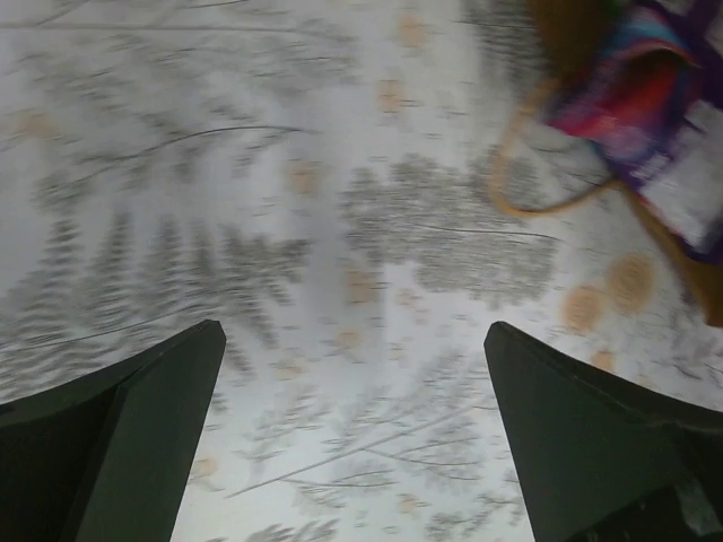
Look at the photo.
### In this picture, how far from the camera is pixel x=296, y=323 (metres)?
Approx. 0.210 metres

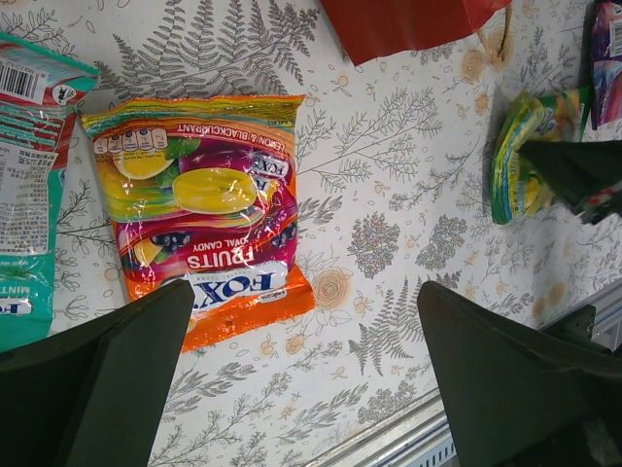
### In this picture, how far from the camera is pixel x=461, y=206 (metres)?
Approx. 0.398 metres

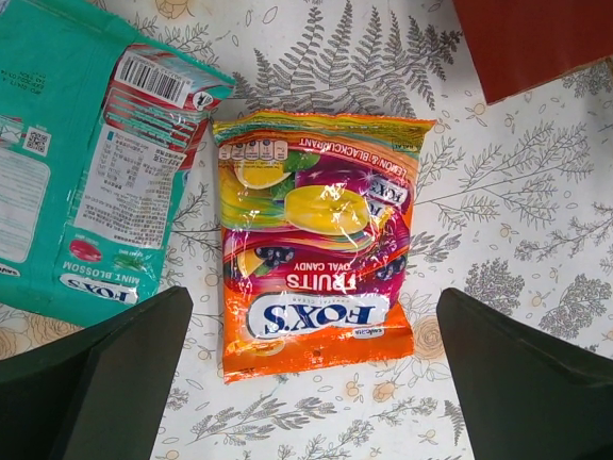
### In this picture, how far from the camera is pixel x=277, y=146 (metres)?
Approx. 0.247 metres

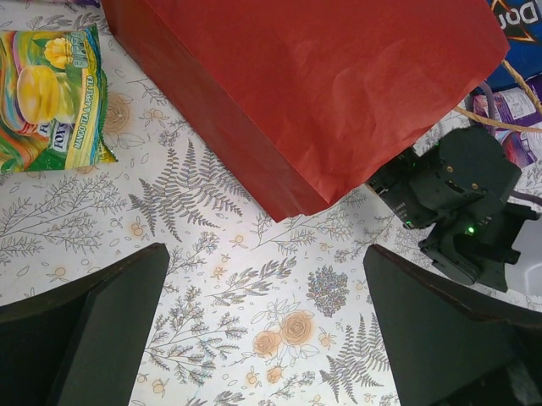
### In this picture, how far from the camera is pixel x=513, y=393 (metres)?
Approx. 0.063 metres

